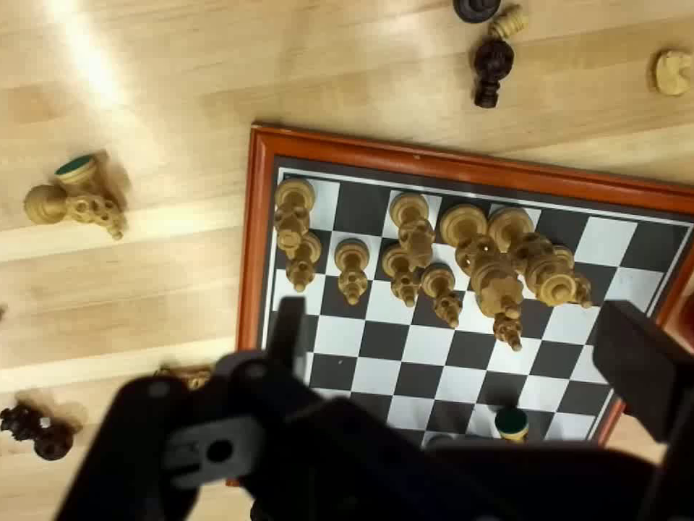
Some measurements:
- How much distance separates the camera from the surface at [56, 168] in centimetres?
= 40.9
- The surface at [380, 323] closer than the surface at [196, 69]?
= no
- Estimate the camera's range to the worktop @ [181, 93]. (Unit: centimetres)
= 38.6
- Kindly provide the distance between the board @ [491, 171] and the worktop @ [181, 93]. (Unit: centimetres)
= 23.6
- Can you estimate how far the surface at [56, 168] is from the surface at [380, 323] in centimetres?
= 28.3
- How far is it from the surface at [335, 81] over to the surface at [508, 383] in centimetres?
= 30.6
